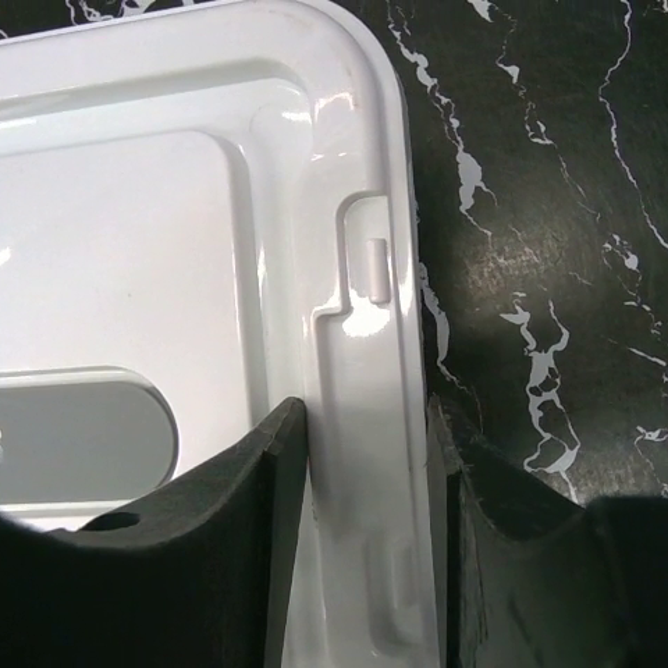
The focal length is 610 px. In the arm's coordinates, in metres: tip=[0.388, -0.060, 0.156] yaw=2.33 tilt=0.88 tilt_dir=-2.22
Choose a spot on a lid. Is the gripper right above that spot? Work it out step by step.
Lid: at (112, 221)
Where the gripper would land: (365, 411)
Error right in the picture ≈ -0.065 m
Error up in the picture ≈ 0.048 m
Picture right, in the arm's axes = (cos(yaw), sin(yaw)) = (cos(2.33), sin(2.33)) = (-0.688, 0.725)
Picture up, in the arm's axes = (-sin(yaw), cos(yaw)) = (-0.725, -0.688)
Move = error right × picture right + error up × picture up = -0.065 × (-0.688, 0.725) + 0.048 × (-0.725, -0.688) = (0.010, -0.080) m
New position = tip + move = (0.388, -0.060) + (0.010, -0.080) = (0.398, -0.140) m
Length of the move = √(0.010² + (-0.080)²) = 0.081 m
Lined up (within 0.02 m)? 0.081 ≥ 0.02, so no
